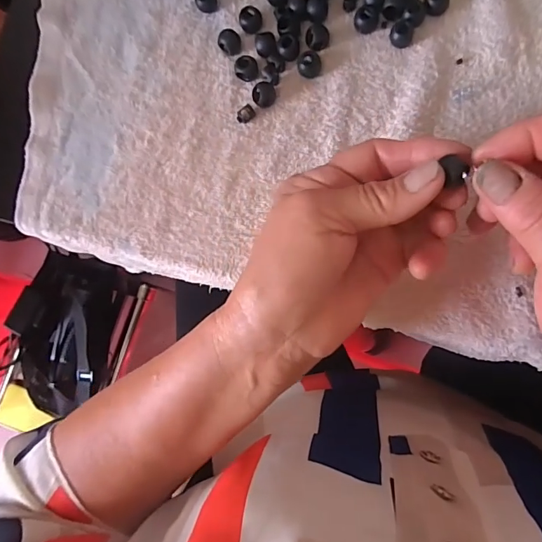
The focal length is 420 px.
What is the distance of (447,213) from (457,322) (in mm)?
77

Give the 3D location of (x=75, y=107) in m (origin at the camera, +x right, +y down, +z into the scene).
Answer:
(-0.137, -0.115, 0.315)

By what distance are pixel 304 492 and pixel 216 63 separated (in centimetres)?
27.6

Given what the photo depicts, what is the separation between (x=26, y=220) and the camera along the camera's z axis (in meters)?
0.31

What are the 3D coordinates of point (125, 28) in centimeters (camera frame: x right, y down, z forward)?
(-10.3, -17.3, 31.7)

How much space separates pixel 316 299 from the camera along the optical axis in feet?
0.65

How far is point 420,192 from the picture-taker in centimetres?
18.8

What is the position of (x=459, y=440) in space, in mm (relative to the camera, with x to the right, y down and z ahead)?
(128, 116, 276)

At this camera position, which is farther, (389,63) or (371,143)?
(389,63)

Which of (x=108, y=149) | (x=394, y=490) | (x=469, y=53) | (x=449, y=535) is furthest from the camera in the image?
(x=108, y=149)

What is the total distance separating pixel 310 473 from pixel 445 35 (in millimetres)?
285

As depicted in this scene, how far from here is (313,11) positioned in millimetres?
286

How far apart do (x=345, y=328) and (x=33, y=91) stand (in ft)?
0.91

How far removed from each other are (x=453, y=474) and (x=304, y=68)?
272 mm

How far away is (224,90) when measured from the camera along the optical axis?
0.30 m

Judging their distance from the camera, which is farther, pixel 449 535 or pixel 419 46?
pixel 419 46

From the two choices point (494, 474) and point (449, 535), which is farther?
point (494, 474)

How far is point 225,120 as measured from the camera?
0.964 feet

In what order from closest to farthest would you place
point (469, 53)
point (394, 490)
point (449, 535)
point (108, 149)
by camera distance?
1. point (449, 535)
2. point (394, 490)
3. point (469, 53)
4. point (108, 149)

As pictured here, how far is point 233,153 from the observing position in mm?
289

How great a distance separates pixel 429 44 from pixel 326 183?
0.466 feet

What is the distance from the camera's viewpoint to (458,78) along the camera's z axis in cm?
27.2

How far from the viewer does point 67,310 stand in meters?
0.69
